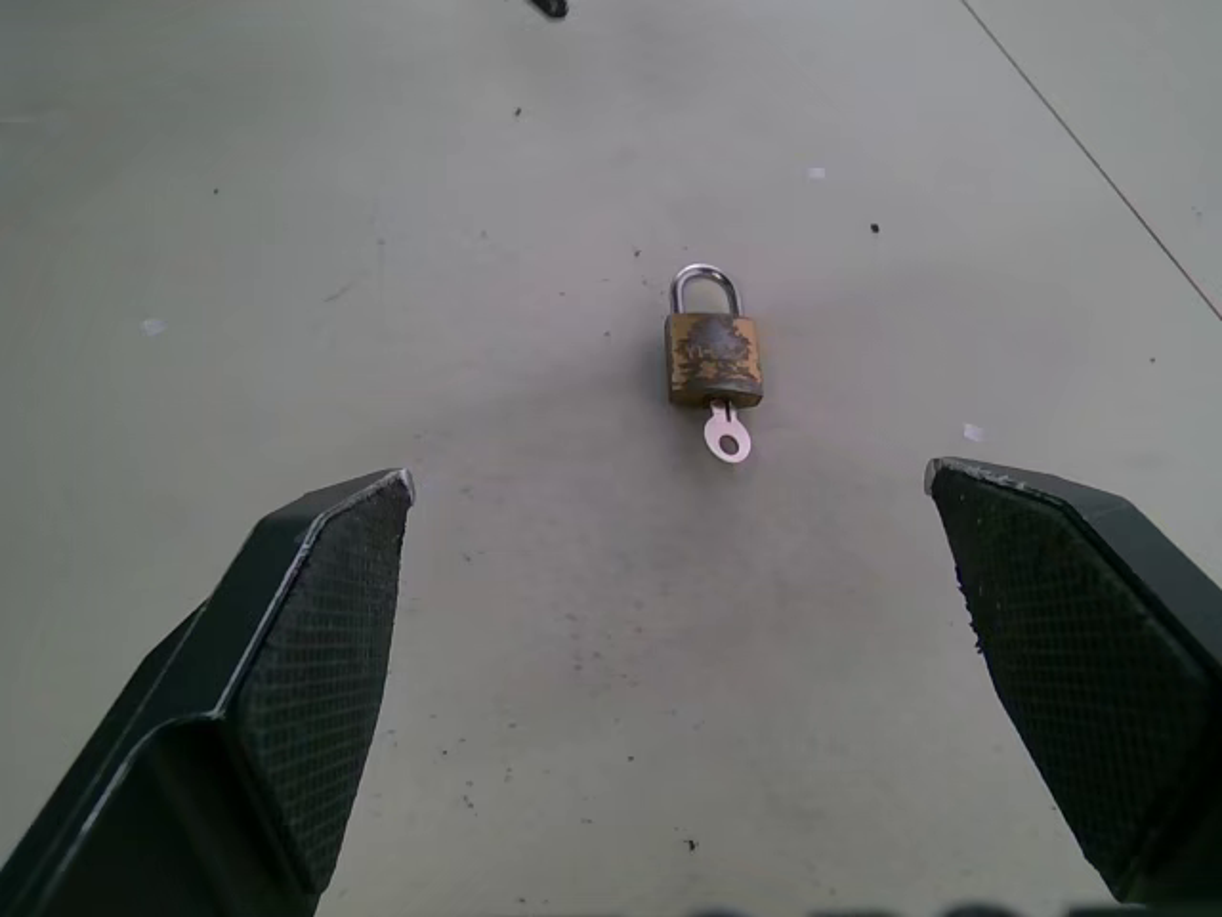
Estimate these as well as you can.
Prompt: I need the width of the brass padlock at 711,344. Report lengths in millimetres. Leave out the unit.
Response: 24

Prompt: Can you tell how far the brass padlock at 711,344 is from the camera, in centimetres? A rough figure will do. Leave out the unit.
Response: 20

